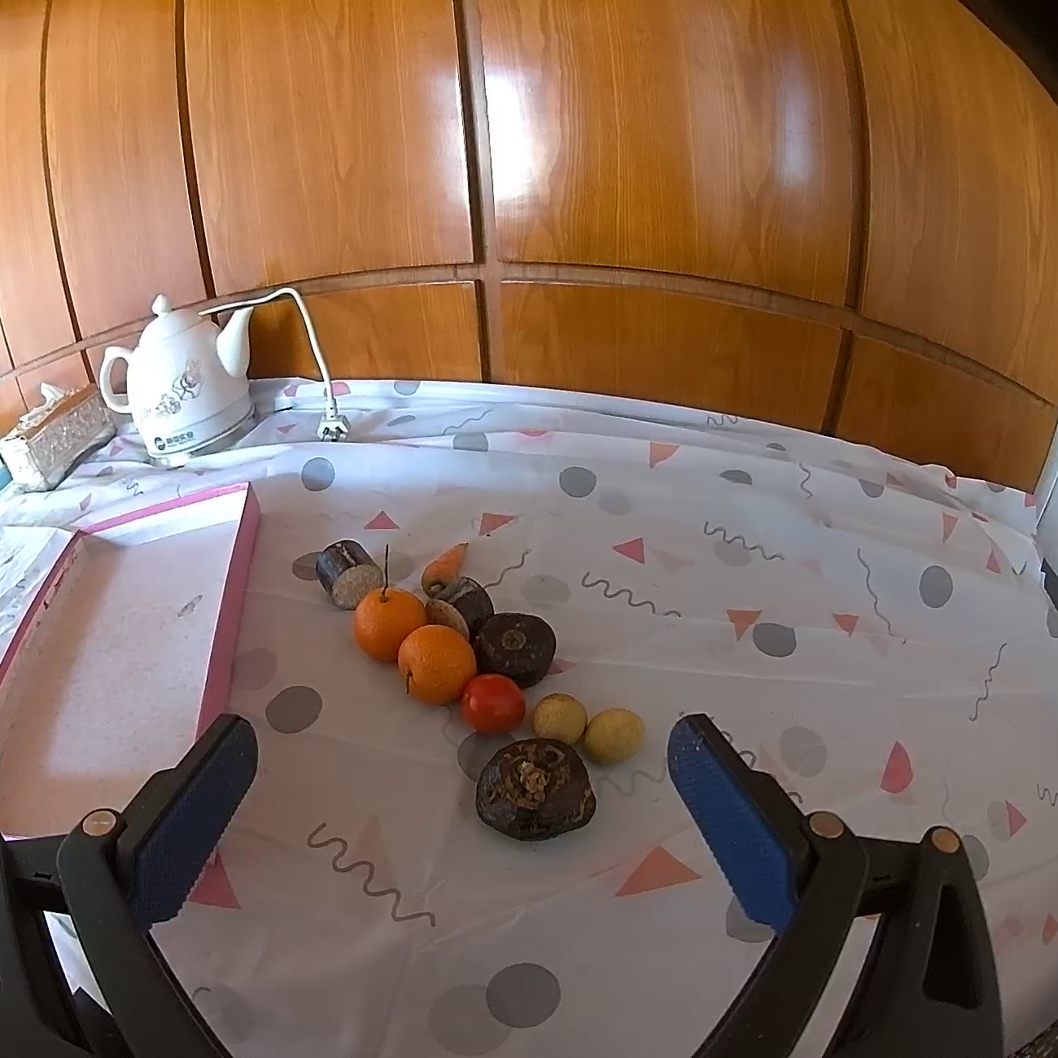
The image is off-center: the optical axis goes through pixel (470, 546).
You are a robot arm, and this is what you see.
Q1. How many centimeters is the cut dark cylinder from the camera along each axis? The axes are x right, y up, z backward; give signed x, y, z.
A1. (-6.5, -0.3, -28.7)

